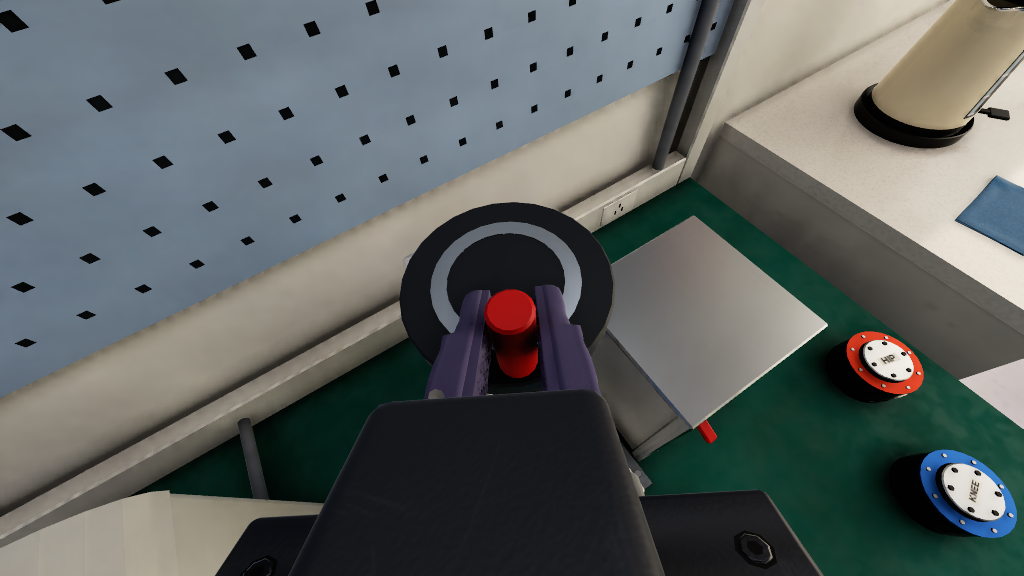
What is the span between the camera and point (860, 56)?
2.800 feet

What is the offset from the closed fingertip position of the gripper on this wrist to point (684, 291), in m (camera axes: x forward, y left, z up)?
(0.228, -0.179, 0.004)

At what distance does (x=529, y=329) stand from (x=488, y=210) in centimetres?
10.9

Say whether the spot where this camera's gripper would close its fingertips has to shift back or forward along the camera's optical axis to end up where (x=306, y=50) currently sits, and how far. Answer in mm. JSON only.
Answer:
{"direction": "forward", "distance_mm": 130}

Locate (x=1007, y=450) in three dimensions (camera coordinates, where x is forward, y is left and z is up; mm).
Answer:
(494, -645, -211)

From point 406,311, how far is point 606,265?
10.3cm

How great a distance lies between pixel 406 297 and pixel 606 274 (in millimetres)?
102

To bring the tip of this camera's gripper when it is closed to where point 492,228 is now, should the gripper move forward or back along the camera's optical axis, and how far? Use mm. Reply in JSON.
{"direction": "forward", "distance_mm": 43}

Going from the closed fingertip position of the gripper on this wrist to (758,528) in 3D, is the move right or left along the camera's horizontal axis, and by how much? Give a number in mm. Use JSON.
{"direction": "right", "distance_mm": 33}

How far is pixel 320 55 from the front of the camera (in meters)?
0.306

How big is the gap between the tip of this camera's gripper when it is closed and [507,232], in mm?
55

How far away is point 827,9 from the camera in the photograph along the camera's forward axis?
0.684 m

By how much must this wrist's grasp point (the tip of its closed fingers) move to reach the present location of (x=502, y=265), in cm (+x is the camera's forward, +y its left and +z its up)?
(3.0, 0.6, 1.9)

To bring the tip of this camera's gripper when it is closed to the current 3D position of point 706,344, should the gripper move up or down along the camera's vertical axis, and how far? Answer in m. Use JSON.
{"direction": "down", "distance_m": 0.047}

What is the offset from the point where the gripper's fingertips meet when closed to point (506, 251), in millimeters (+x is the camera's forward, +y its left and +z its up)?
(34, 4, 27)

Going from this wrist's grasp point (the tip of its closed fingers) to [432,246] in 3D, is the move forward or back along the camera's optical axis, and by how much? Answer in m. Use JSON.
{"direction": "forward", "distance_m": 0.040}

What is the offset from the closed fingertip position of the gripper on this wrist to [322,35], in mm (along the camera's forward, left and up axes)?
(128, 149, 205)

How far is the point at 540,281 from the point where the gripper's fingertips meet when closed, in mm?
29

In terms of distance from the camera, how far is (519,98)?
0.440 m

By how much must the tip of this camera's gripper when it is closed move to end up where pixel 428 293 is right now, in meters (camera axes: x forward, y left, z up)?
(0.024, 0.043, 0.005)
